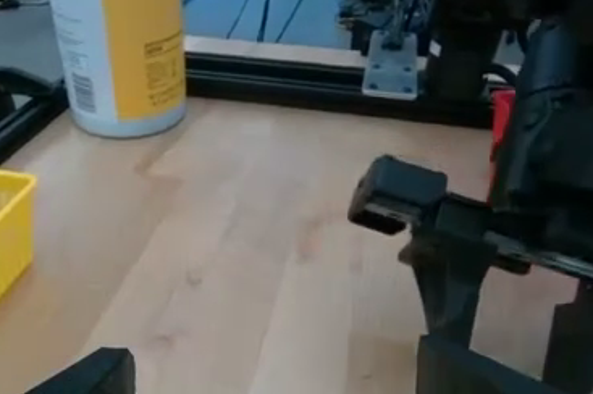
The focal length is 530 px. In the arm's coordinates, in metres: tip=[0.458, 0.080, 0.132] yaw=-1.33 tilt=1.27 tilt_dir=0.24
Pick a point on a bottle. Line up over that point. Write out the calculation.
Bottle: at (115, 5)
Going straight down, the gripper lands: below the image
Gap right in the image ≈ -0.095 m
Gap up in the image ≈ 0.364 m
Image right, in the arm's axes = (cos(yaw), sin(yaw)) = (cos(-1.33), sin(-1.33)) = (0.238, -0.971)
Image up, in the arm's axes = (-sin(yaw), cos(yaw)) = (0.971, 0.238)
Move = gap right × image right + gap up × image up = -0.095 × (0.238, -0.971) + 0.364 × (0.971, 0.238) = (0.331, 0.179) m
Target = tip + move = (0.458, 0.080) + (0.331, 0.179) = (0.789, 0.259) m
Distance to move = √(0.331² + 0.179²) = 0.376 m
Already lined up (within 0.02 m)? 0.376 ≥ 0.02, so no
